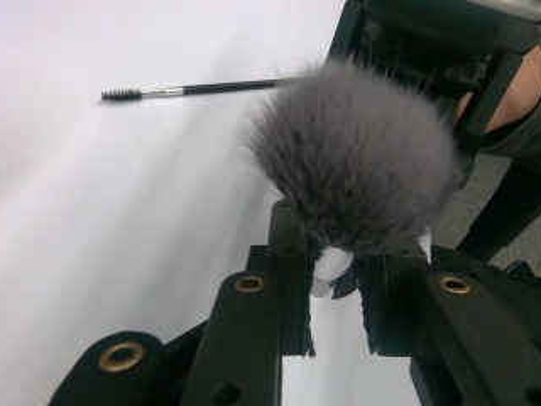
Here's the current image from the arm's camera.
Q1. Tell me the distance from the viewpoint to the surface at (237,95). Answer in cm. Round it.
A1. roughly 30cm

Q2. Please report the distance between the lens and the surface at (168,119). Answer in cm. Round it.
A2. roughly 27cm

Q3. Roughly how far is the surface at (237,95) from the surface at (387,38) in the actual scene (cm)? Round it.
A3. roughly 18cm

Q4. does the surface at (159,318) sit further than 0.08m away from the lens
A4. yep

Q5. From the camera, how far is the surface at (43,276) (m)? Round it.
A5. roughly 0.20m

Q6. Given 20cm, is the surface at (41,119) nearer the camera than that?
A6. nope

